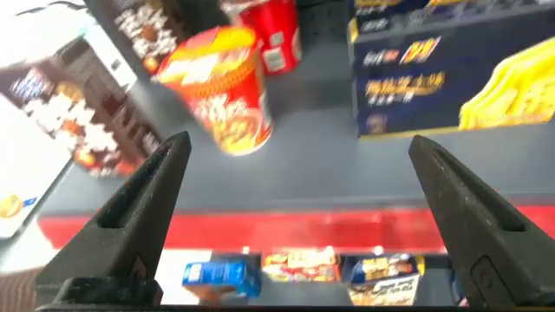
farther object (the red strip located at (286, 230) | pixel (174, 154)): red strip located at (286, 230)
more remote of pixel (107, 107) and the dark blue cracker box located at (451, 78): pixel (107, 107)
closer: pixel (133, 124) or pixel (383, 248): pixel (383, 248)
the red noodle cup located at (225, 87) depth (from camera) (inches): 9.4
camera range to pixel (251, 113) (inches): 10.8
